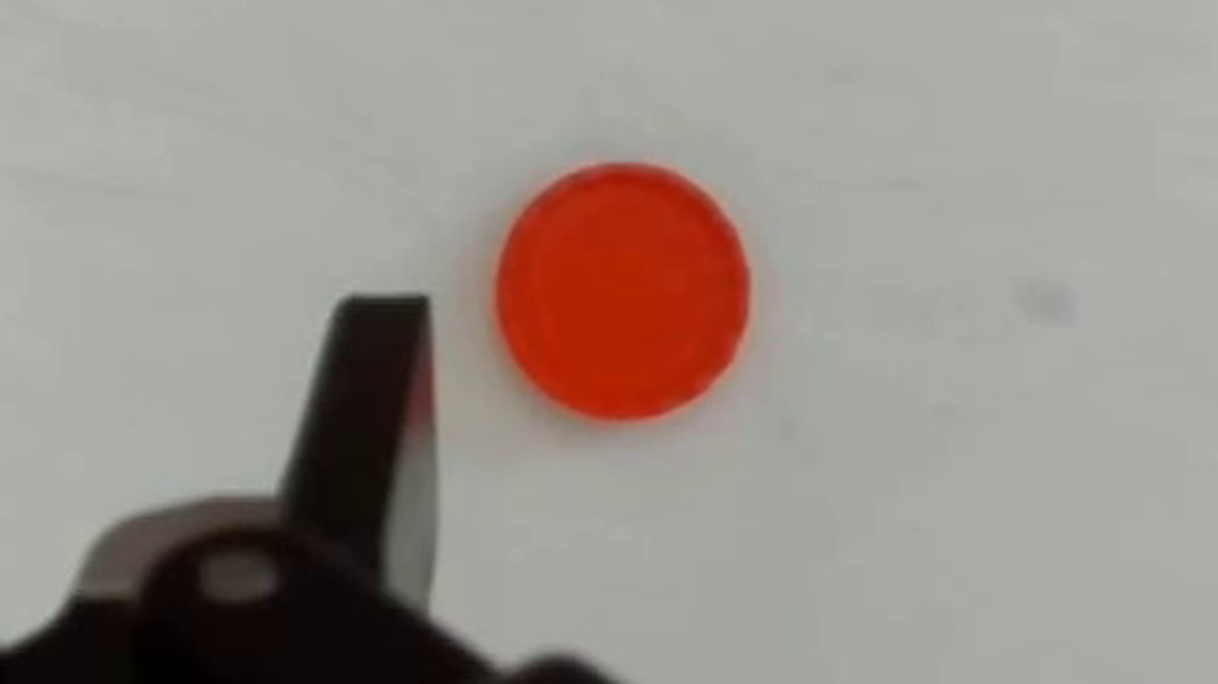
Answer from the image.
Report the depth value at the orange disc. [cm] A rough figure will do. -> around 26 cm
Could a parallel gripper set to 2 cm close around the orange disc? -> no
